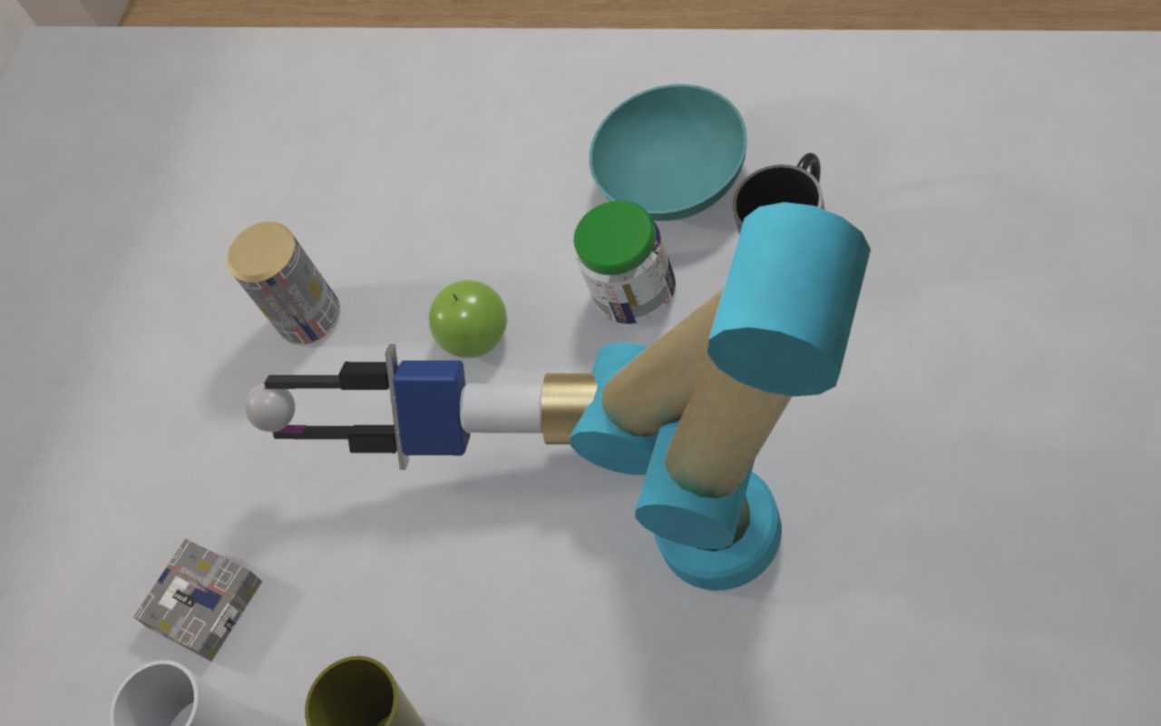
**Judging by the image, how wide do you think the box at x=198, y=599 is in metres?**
0.08 m

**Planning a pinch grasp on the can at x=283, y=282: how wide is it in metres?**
0.06 m

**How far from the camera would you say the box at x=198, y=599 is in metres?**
1.31 m

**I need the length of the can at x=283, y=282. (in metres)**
0.13 m

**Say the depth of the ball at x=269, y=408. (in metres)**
1.28 m

